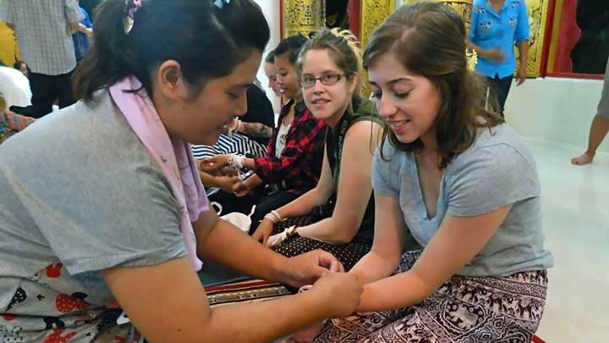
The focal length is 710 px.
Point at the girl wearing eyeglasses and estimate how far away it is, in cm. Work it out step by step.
Position in the image: (338, 163)
Opposite edges: (325, 249), (343, 30)
Size in pixels = sqrt((343 - 325)**2 + (249 - 30)**2) = 220 px
Physical size ~ 60.7 cm
Distance from the camera = focal length * physical size / size in pixels = 710 * 60.7 / 220 = 195.9 cm
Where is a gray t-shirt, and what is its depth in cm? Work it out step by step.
Position in the image: (475, 197)
Opposite edges: (375, 155), (541, 228)
Size in pixels = sqrt((541 - 375)**2 + (228 - 155)**2) = 181 px
Physical size ~ 36.0 cm
Distance from the camera = focal length * physical size / size in pixels = 710 * 36.0 / 181 = 141.2 cm
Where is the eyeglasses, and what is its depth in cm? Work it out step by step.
Position in the image: (323, 79)
Opposite edges: (300, 82), (344, 75)
Size in pixels = sqrt((344 - 300)**2 + (82 - 75)**2) = 45 px
Physical size ~ 12.5 cm
Distance from the camera = focal length * physical size / size in pixels = 710 * 12.5 / 45 = 197.2 cm
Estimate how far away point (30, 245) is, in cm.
120.8
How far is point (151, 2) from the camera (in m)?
1.19
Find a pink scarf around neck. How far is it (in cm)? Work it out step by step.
Position in the image: (165, 157)
Opposite edges: (126, 78), (200, 268)
Size in pixels = sqrt((200 - 126)**2 + (268 - 78)**2) = 204 px
Physical size ~ 34.9 cm
Distance from the camera = focal length * physical size / size in pixels = 710 * 34.9 / 204 = 121.5 cm
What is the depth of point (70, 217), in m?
1.15
